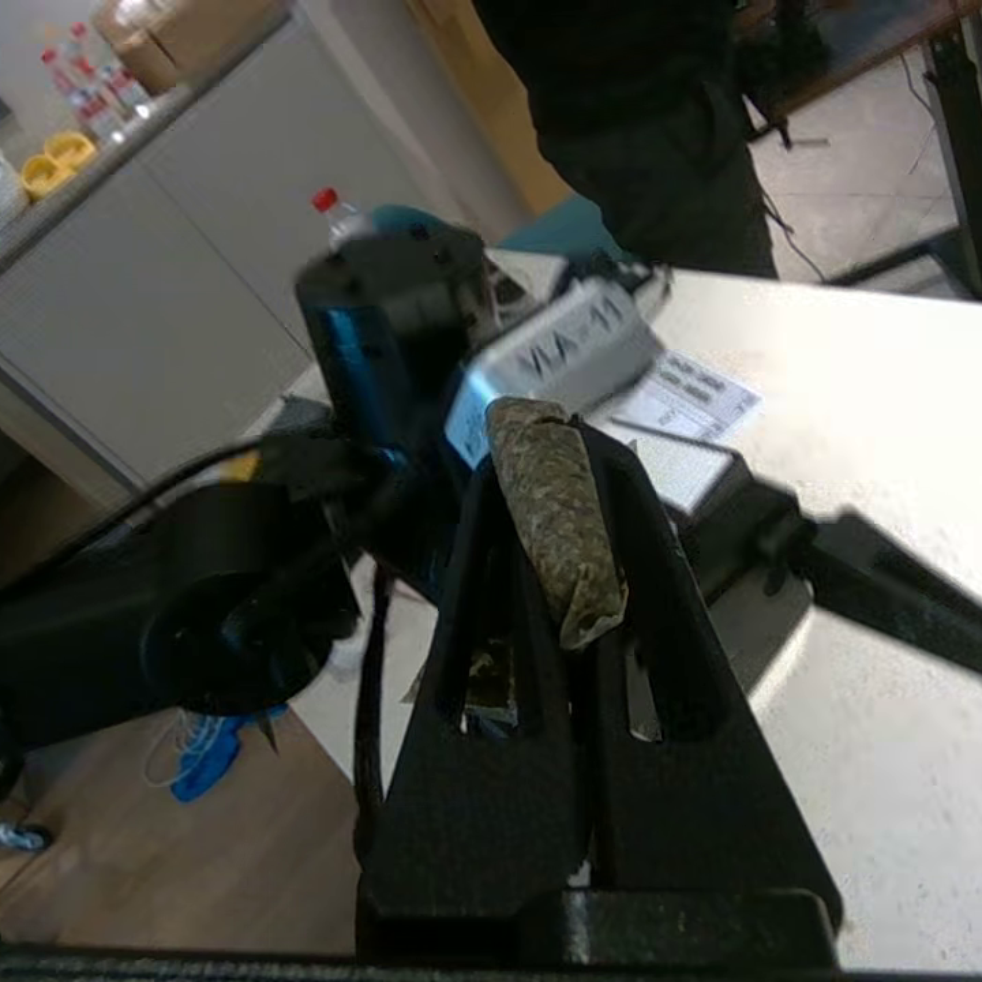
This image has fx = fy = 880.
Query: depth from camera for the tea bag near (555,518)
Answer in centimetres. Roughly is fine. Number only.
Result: 11
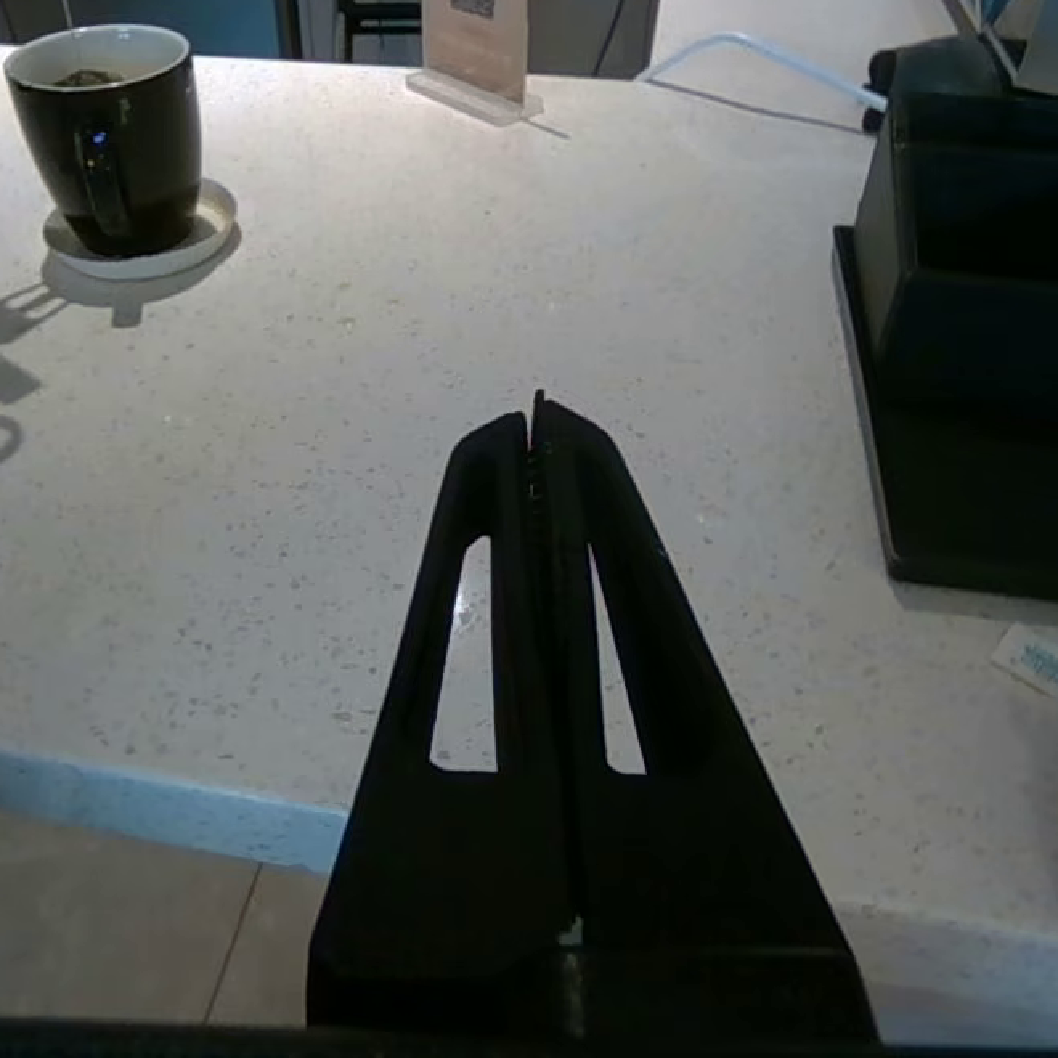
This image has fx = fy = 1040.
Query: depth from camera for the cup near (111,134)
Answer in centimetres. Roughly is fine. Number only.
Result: 48
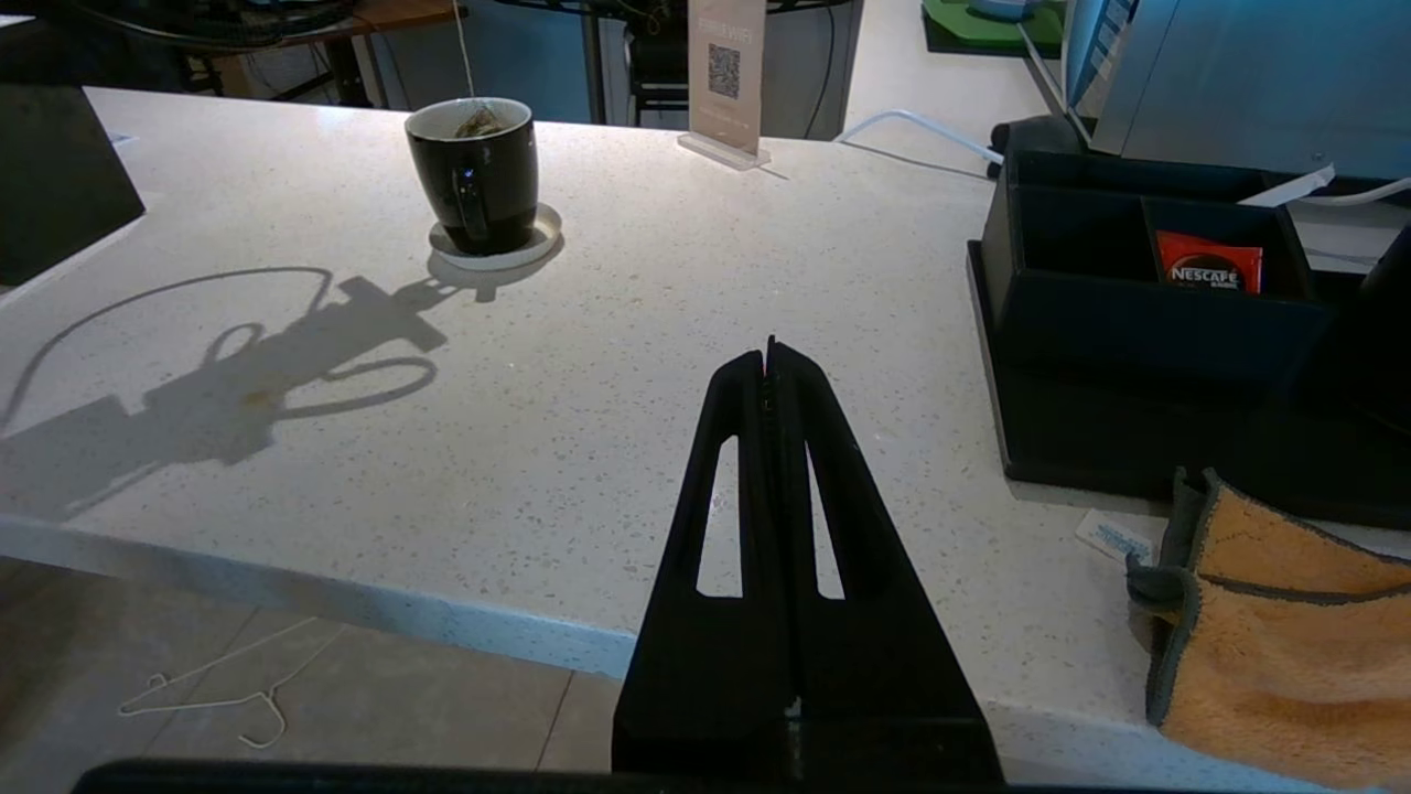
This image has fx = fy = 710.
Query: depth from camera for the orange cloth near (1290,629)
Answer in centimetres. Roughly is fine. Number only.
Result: 27
